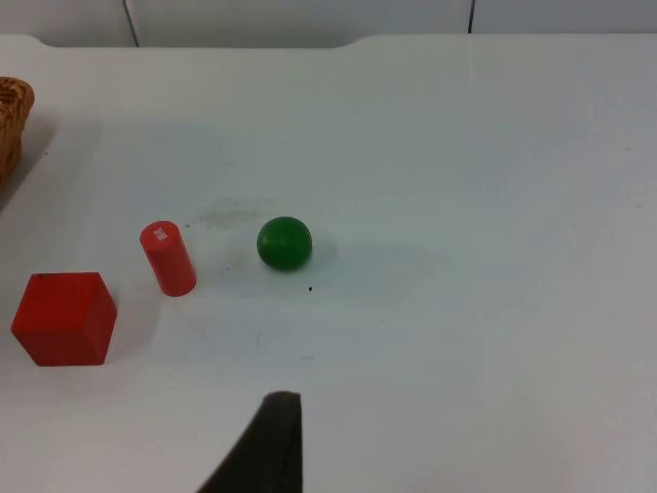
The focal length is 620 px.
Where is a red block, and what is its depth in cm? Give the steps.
Position in the image: (63, 326)
Edge pixels: (64, 273), (64, 365)
Span in the image = 365 - 273 = 92 px
True span ≈ 6.6 cm
Depth = focal length * true span / span in the image = 620 * 6.6 / 92 = 44.5 cm
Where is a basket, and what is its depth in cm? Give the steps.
Position in the image: (16, 95)
Edge pixels: (17, 79), (17, 165)
Span in the image = 165 - 79 = 86 px
True span ≈ 7.9 cm
Depth = focal length * true span / span in the image = 620 * 7.9 / 86 = 57.0 cm
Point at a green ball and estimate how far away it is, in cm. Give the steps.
Position in the image: (283, 238)
Edge pixels: (257, 243), (311, 243)
Span in the image = 311 - 257 = 54 px
True span ≈ 4.3 cm
Depth = focal length * true span / span in the image = 620 * 4.3 / 54 = 49.4 cm
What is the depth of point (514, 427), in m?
0.41
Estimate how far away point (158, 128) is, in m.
0.64
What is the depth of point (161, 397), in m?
0.44
